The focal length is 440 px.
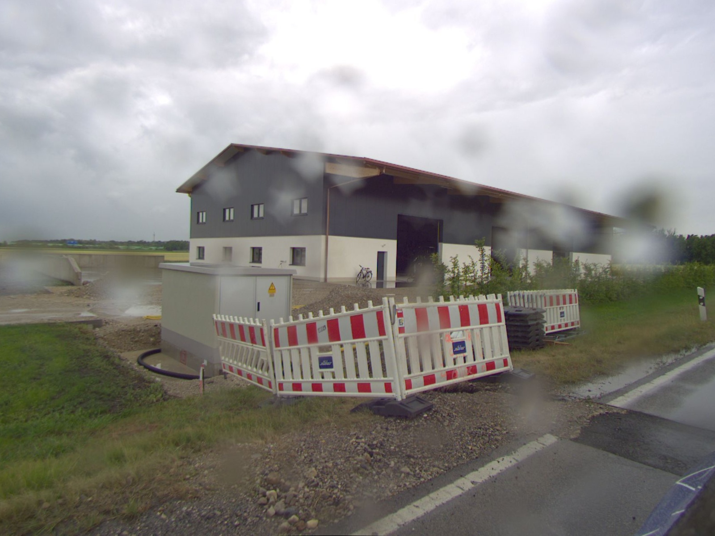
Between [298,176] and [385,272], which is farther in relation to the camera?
[385,272]

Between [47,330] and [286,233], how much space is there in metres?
22.7

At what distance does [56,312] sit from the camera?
1351 cm

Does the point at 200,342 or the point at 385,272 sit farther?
the point at 385,272

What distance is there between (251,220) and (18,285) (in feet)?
61.5

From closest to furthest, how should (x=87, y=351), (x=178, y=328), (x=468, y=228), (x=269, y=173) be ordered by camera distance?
(x=87, y=351) → (x=178, y=328) → (x=269, y=173) → (x=468, y=228)

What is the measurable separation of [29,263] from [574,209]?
173ft

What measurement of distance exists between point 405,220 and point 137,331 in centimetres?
5906

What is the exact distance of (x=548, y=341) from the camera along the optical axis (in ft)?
35.2

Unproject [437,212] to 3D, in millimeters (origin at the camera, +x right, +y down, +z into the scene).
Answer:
(6676, -4522, 37861)

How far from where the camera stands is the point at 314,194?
29912mm

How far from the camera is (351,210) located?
102 ft

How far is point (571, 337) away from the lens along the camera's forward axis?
10.7 metres

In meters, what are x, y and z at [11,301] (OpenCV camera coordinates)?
(-12.18, 1.15, 14.99)

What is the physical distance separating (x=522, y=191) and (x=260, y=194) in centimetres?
2141

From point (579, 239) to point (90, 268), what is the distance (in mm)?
56338

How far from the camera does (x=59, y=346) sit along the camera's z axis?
8669 mm

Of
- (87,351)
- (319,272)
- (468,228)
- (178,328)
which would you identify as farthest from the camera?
(468,228)

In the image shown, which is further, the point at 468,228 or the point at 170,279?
the point at 468,228

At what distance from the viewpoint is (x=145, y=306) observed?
15.8 m

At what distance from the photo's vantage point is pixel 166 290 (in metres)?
11.0

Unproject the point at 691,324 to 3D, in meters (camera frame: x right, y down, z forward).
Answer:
(7.62, 1.25, 10.59)

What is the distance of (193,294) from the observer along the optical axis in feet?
32.0
